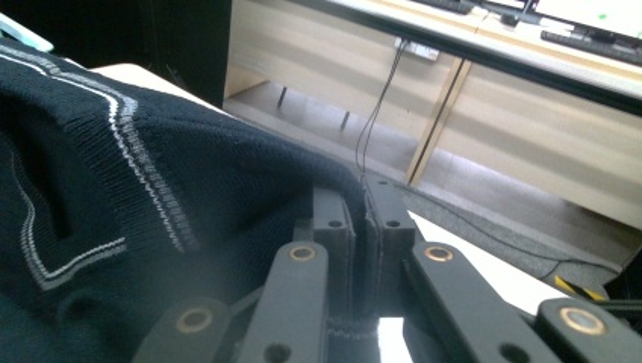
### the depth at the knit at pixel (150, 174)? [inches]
3.8

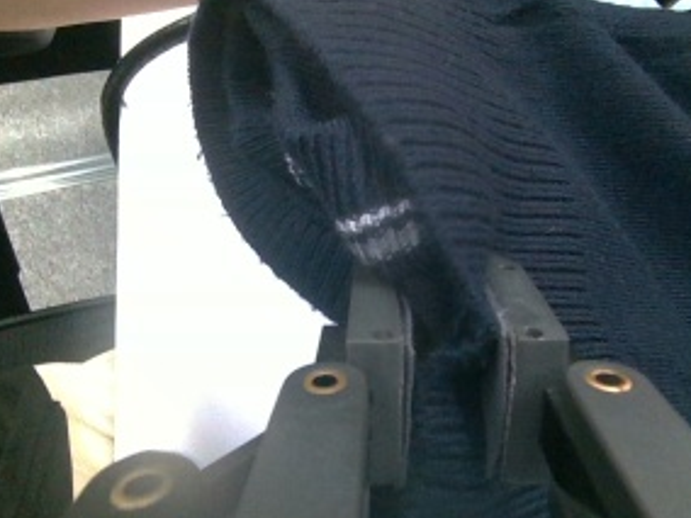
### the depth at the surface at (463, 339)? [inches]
3.4

